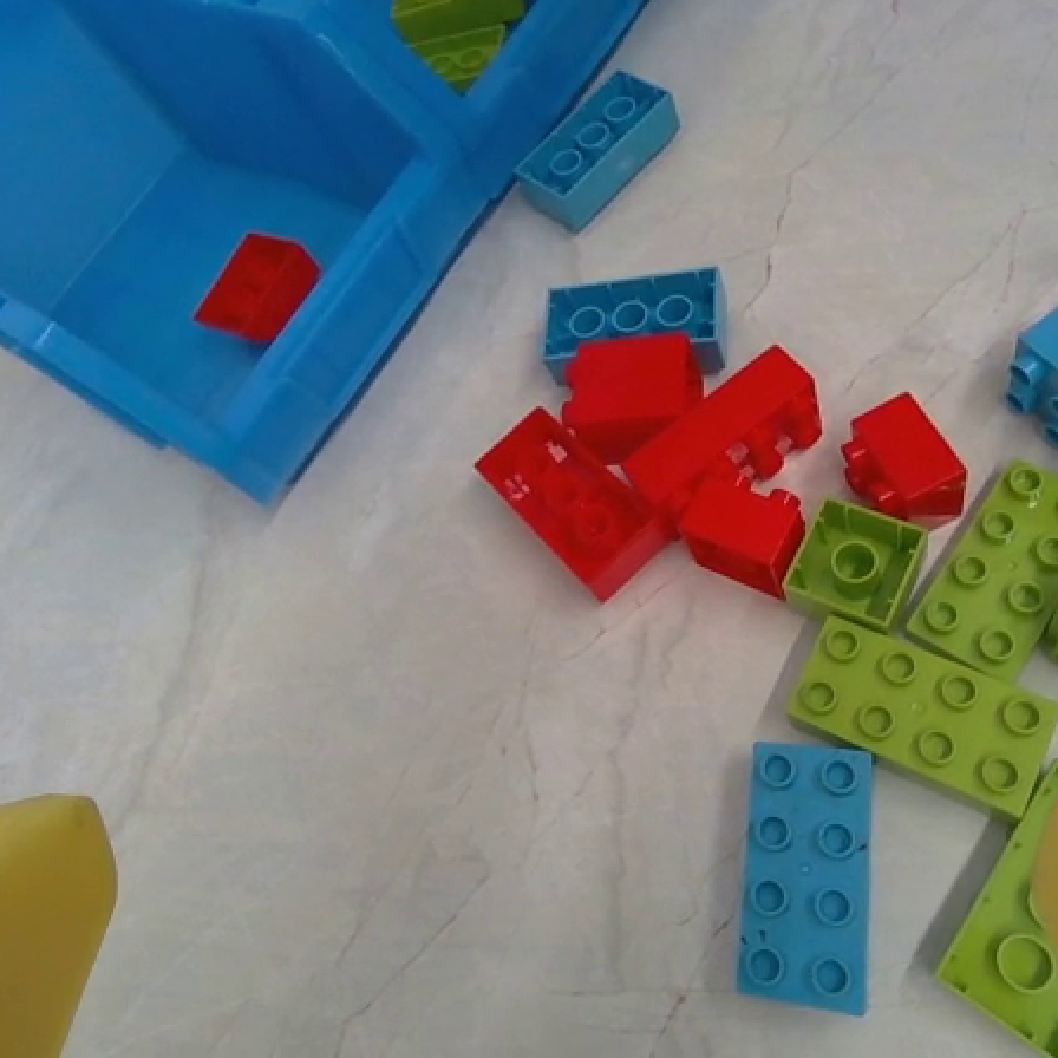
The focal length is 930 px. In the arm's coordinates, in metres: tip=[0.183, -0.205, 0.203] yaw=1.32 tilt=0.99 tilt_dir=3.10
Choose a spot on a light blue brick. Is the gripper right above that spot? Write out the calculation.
Light blue brick: at (808, 874)
Spot straight below the gripper: (778, 940)
Offset right in the picture ≈ 0.010 m
Offset up in the picture ≈ 0.015 m
Picture right, in the arm's axes = (cos(yaw), sin(yaw)) = (cos(1.32), sin(1.32)) = (0.248, 0.969)
Picture up, in the arm's axes = (-sin(yaw), cos(yaw)) = (-0.969, 0.248)
Move = offset right · picture right + offset up · picture up = 0.010 · (0.248, 0.969) + 0.015 · (-0.969, 0.248) = (-0.012, 0.013) m
Target = tip + move = (0.183, -0.205) + (-0.012, 0.013) = (0.171, -0.192) m
Length of the move = √((-0.012)² + 0.013²) = 0.018 m
Lined up (within 0.02 m)? 0.018 < 0.02, so yes
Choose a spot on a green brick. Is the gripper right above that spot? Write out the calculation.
Green brick: at (1016, 941)
Spot straight below the gripper: (778, 940)
Offset right in the picture ≈ 0.056 m
Offset up in the picture ≈ -0.001 m
Picture right, in the arm's axes = (cos(yaw), sin(yaw)) = (cos(1.32), sin(1.32)) = (0.248, 0.969)
Picture up, in the arm's axes = (-sin(yaw), cos(yaw)) = (-0.969, 0.248)
Move = offset right · picture right + offset up · picture up = 0.056 · (0.248, 0.969) + (-0.001) · (-0.969, 0.248) = (0.015, 0.054) m
Target = tip + move = (0.183, -0.205) + (0.015, 0.054) = (0.198, -0.151) m
Length of the move = √(0.015² + 0.054²) = 0.056 m
Lined up (within 0.02 m)? 0.056 ≥ 0.02, so no
